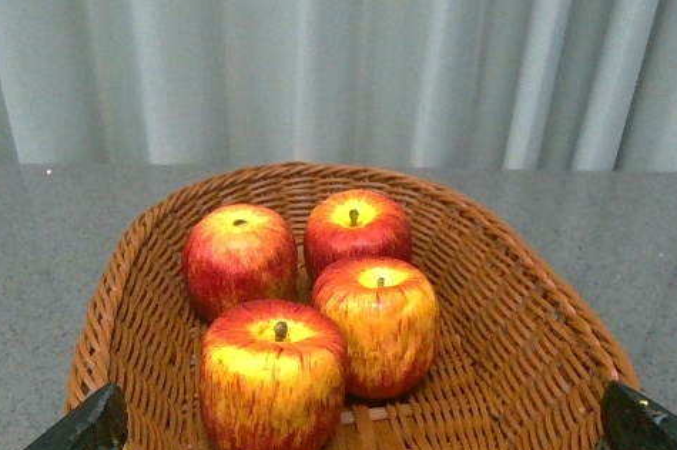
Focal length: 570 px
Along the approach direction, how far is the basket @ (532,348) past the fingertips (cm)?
15.2 centimetres.
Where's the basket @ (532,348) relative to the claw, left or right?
Right.
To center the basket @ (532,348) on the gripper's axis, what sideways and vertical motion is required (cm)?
10.8 centimetres right, then 10.9 centimetres down.
